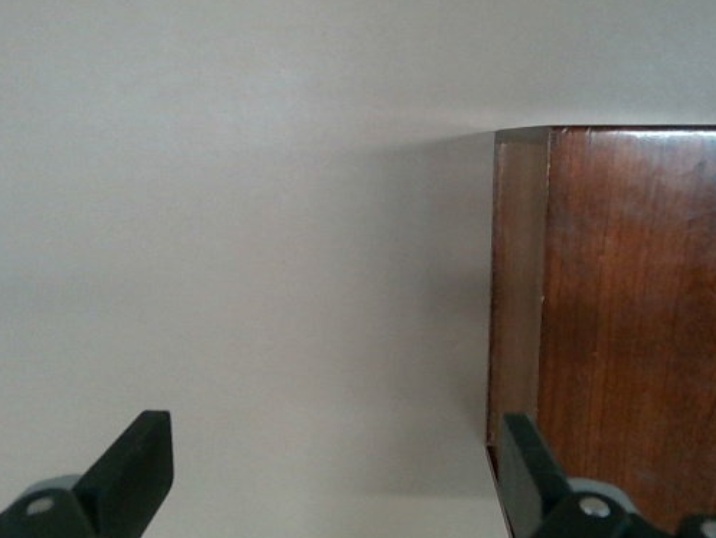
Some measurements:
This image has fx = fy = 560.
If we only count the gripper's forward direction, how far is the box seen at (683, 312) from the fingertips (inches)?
The approach depth from the fingertips to the box seen at (683, 312) is about 8.1 inches.
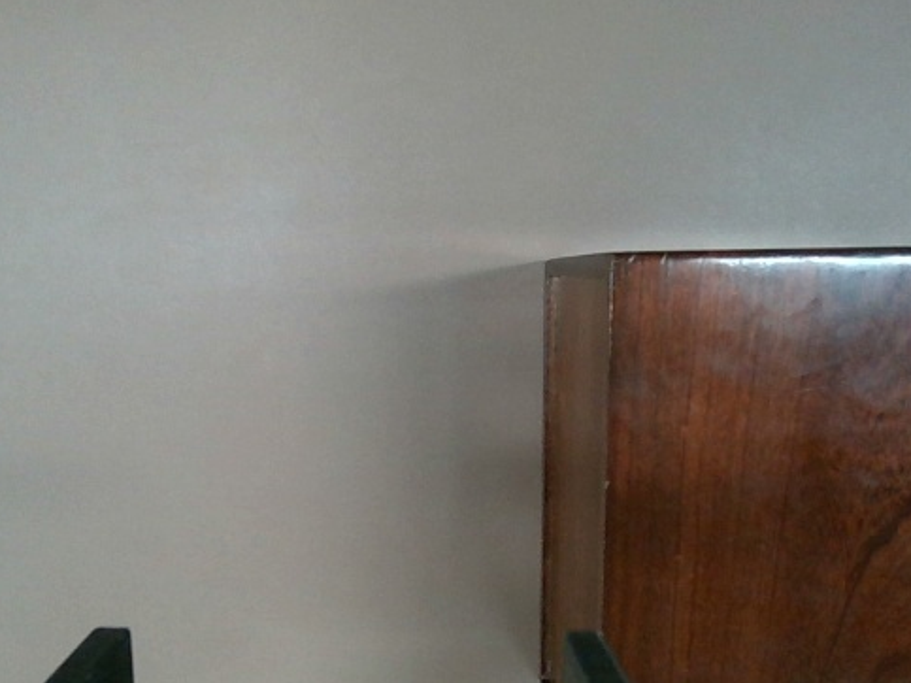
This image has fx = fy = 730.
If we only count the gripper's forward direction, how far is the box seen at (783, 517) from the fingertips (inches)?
The approach depth from the fingertips to the box seen at (783, 517) is about 7.8 inches.
